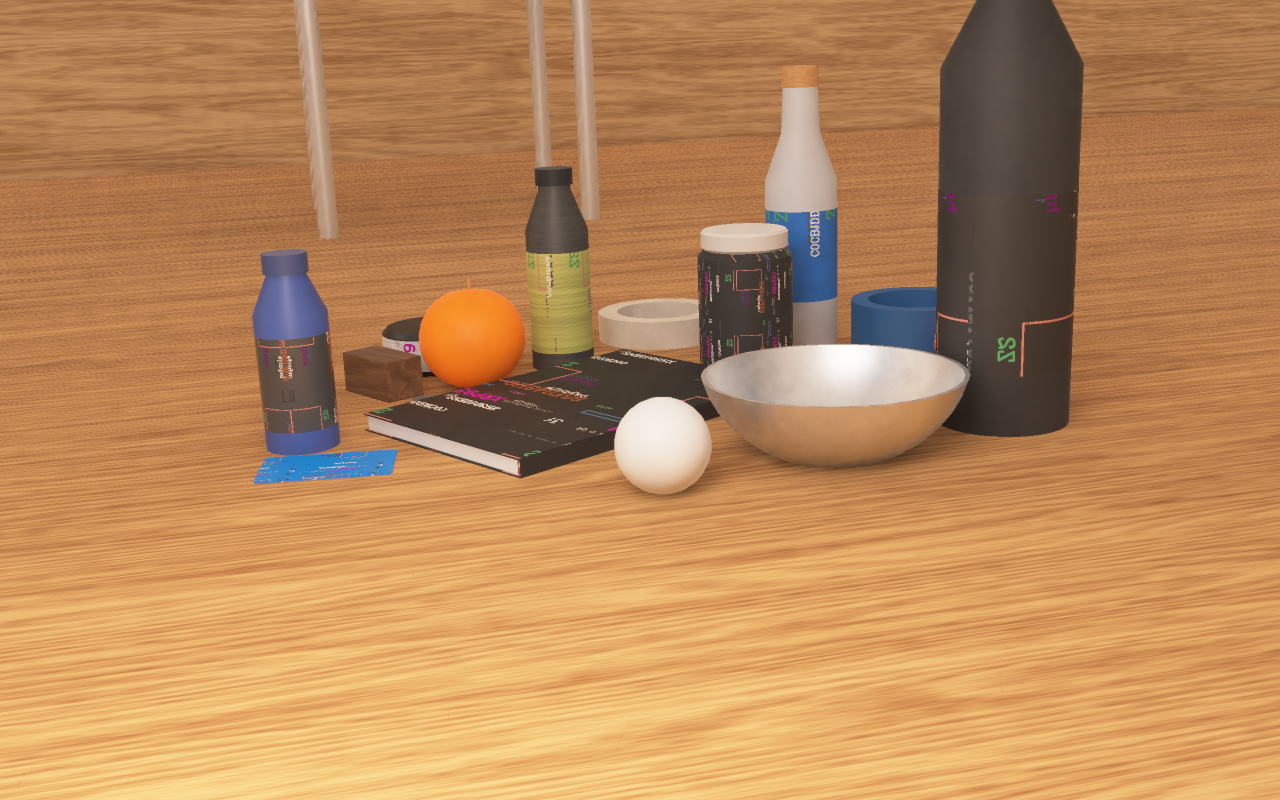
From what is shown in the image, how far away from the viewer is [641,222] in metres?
1.99

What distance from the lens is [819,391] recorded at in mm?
937

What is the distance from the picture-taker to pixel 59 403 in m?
1.08

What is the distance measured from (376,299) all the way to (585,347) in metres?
0.42

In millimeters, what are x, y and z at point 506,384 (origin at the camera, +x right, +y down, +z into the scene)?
(-99, -12, 1031)

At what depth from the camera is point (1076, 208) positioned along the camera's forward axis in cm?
87.9

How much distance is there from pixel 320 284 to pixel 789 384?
79.8cm

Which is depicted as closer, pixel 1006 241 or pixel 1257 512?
pixel 1257 512

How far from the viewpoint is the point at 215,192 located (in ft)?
8.70

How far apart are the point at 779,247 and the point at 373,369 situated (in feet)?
1.06

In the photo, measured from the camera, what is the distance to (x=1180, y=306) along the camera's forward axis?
1.27 meters

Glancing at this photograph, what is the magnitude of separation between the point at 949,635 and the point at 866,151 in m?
2.47

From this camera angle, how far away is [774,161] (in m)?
1.14

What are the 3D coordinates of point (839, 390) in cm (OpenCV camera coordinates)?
(13.5, -0.6, 93.6)

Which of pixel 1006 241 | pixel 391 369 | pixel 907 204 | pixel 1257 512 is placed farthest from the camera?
pixel 907 204

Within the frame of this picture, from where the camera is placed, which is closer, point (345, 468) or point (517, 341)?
point (345, 468)

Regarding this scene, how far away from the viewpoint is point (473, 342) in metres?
1.03
